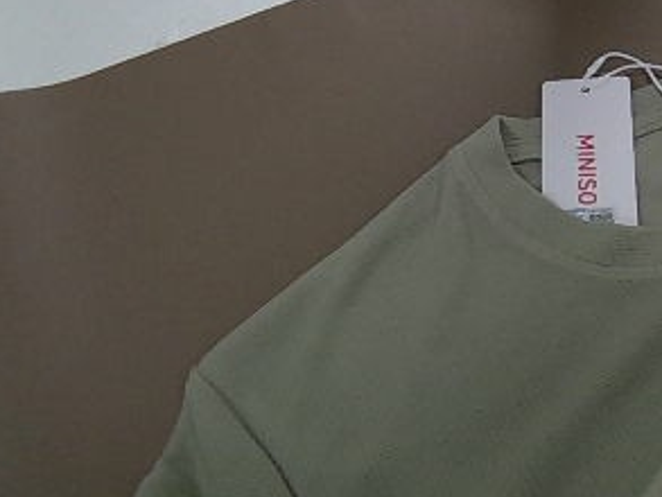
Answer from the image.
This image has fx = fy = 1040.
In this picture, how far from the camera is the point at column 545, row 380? 16in
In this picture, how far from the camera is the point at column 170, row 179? 20in
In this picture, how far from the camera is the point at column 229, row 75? 21in
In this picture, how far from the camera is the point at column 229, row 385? 17in
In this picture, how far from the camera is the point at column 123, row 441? 17in
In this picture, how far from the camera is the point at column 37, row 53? 28in
